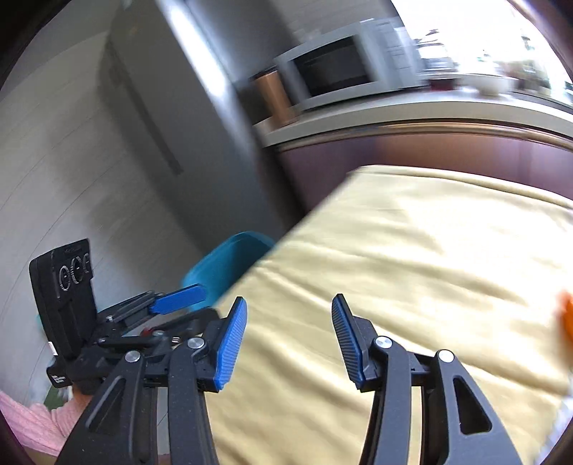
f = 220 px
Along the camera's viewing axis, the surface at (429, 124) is 354 millimetres out.
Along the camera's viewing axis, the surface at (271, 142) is 636 millimetres out.
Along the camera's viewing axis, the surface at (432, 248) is 183 millimetres out.
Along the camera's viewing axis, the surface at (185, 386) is 54 millimetres out.
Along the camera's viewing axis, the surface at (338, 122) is 480 millimetres out.
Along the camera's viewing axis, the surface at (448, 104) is 291 millimetres out.
